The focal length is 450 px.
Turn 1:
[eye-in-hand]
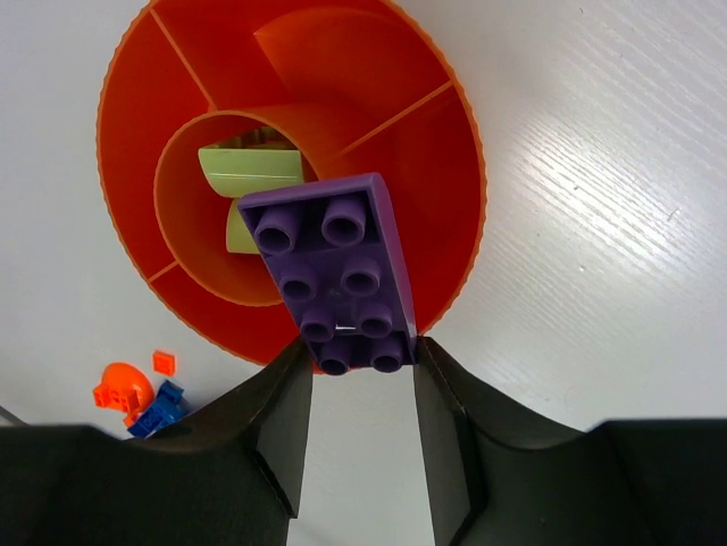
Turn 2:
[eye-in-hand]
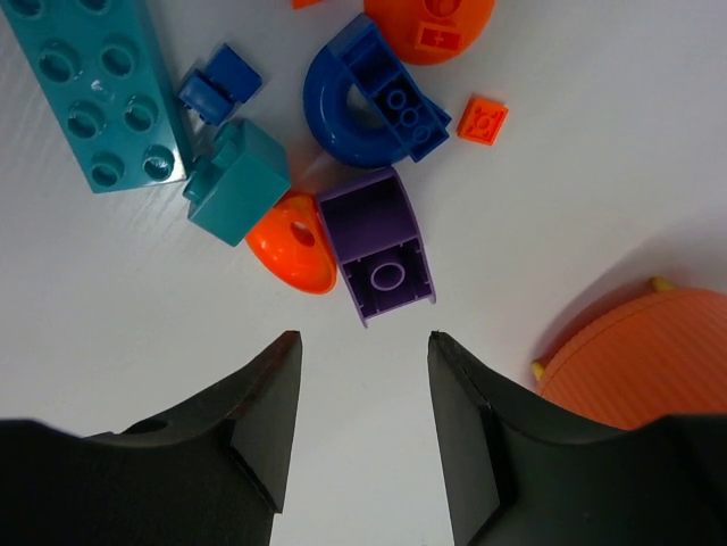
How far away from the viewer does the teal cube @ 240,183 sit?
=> 144 millimeters
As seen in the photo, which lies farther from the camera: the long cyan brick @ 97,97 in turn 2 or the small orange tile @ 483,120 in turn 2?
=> The small orange tile
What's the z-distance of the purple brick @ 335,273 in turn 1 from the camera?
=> 113 millimeters
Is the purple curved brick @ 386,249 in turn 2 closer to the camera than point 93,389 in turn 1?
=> Yep
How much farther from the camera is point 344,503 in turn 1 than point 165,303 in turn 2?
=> 145 millimeters
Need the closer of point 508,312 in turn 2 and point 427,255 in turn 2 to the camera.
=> Point 427,255 in turn 2
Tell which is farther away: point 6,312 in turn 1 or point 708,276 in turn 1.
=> Point 6,312 in turn 1
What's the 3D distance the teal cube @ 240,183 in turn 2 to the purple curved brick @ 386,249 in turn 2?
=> 57 millimeters
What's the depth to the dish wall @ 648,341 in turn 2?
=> 230 millimeters
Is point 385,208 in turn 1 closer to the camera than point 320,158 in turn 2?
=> Yep
